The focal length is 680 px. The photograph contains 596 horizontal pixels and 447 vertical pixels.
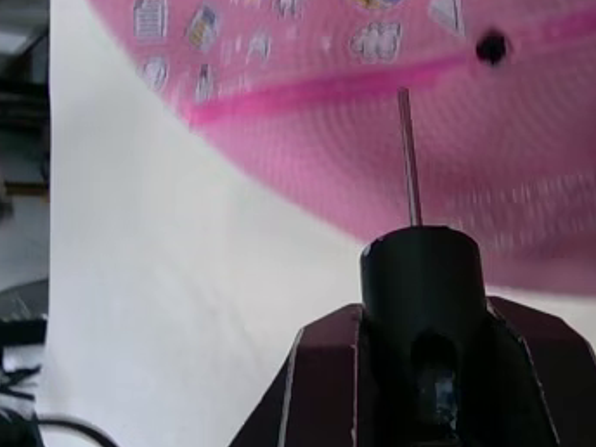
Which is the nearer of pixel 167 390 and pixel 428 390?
pixel 428 390

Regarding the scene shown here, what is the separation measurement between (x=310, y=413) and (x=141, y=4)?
0.11m

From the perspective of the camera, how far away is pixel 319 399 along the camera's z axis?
71 mm

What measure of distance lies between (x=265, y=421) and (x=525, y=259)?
74 millimetres

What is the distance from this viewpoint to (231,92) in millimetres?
151

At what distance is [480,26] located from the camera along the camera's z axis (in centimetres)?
12.5

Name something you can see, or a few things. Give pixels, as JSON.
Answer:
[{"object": "needle", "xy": [408, 156]}]

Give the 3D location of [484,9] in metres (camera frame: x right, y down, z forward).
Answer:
(0.034, -0.039, 0.124)

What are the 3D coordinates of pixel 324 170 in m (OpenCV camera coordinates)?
(0.006, -0.011, 0.145)

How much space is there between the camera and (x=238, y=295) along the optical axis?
336 mm

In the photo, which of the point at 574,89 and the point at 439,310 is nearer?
the point at 439,310

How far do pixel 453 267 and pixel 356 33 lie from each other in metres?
0.07

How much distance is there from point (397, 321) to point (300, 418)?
0.074 ft

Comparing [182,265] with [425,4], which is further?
[182,265]

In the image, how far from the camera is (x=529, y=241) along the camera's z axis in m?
0.13

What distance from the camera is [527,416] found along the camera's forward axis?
0.07 m

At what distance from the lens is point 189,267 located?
1.243ft

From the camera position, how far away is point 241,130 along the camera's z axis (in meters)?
0.15
